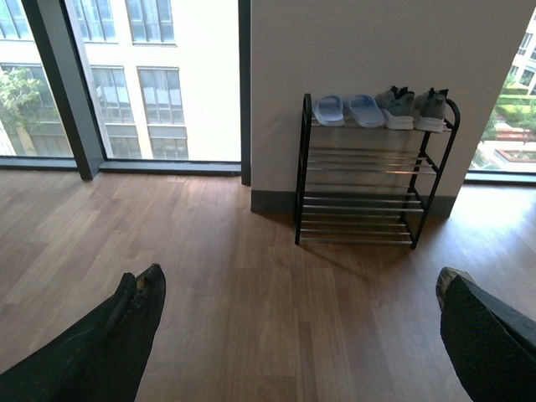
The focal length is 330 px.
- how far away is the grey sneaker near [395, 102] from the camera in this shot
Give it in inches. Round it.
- Estimated at 41 inches.
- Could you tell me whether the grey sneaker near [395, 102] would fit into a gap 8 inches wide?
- Yes.
